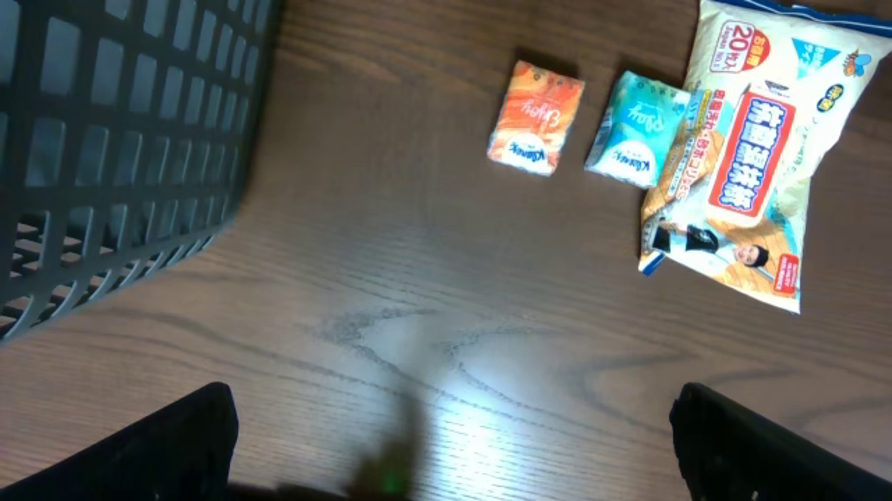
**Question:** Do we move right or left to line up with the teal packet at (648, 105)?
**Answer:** Right.

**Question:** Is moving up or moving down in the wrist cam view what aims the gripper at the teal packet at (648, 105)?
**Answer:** Up.

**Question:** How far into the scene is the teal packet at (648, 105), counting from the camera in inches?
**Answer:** 12.8 in.

